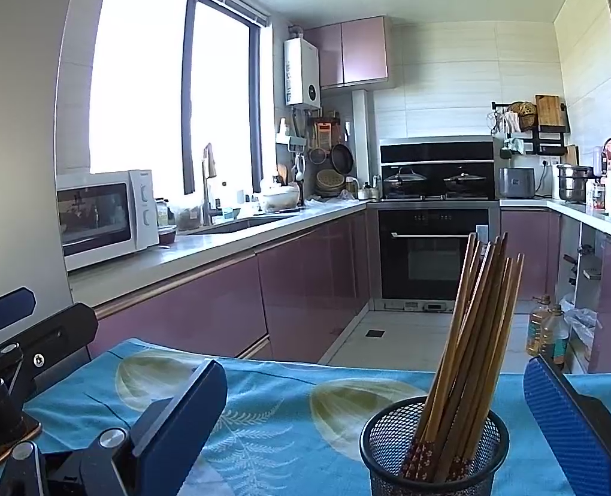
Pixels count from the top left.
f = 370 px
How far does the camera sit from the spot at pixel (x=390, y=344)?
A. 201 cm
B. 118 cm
A.
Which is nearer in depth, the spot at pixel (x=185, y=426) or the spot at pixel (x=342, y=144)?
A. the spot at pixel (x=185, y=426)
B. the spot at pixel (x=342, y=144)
A.
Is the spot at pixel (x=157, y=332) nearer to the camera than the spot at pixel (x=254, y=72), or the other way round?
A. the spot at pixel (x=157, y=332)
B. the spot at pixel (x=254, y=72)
A.
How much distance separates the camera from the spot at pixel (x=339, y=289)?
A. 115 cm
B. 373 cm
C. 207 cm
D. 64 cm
C.
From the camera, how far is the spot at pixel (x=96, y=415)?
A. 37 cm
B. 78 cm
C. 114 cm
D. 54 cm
A.
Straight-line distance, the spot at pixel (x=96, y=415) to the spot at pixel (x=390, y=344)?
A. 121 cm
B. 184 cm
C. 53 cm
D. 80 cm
B.
